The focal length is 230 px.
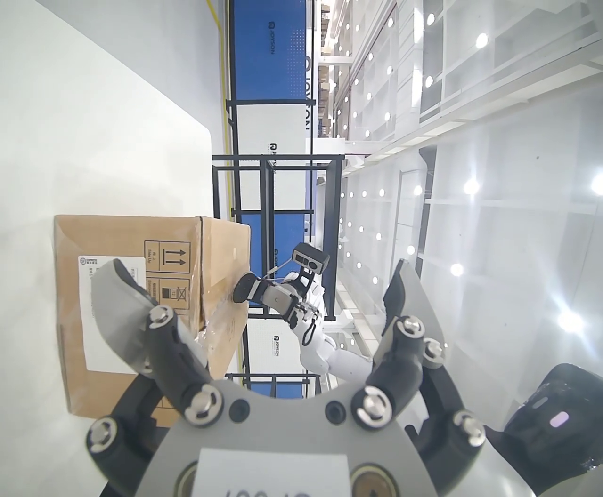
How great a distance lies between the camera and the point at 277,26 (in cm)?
252.0

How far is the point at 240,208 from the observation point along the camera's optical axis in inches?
122.75

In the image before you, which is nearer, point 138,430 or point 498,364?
point 138,430

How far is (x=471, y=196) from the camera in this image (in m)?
4.20

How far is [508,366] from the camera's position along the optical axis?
11.595 feet

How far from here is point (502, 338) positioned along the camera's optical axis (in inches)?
143.25

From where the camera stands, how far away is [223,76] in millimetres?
2591

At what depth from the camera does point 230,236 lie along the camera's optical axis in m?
0.33

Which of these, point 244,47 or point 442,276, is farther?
point 442,276

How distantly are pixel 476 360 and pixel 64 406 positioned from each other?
18.556 feet

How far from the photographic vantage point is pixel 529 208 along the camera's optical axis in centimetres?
338.9

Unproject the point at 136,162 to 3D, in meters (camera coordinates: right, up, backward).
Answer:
(-0.248, 0.147, -0.357)

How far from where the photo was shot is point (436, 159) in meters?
4.88

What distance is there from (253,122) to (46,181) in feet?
9.93

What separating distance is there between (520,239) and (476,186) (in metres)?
1.25

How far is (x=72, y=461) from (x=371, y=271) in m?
6.87

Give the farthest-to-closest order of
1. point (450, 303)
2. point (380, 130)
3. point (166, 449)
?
1. point (380, 130)
2. point (450, 303)
3. point (166, 449)

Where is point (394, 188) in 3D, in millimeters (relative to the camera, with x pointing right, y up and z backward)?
(2785, 1699, -5871)

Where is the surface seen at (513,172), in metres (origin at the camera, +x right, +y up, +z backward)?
(3.856, 1.381, -3.605)

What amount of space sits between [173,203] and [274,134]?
275.5 cm

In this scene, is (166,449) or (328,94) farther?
(328,94)

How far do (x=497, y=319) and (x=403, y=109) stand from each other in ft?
15.31

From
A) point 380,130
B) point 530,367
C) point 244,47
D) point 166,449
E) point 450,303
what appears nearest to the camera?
point 166,449
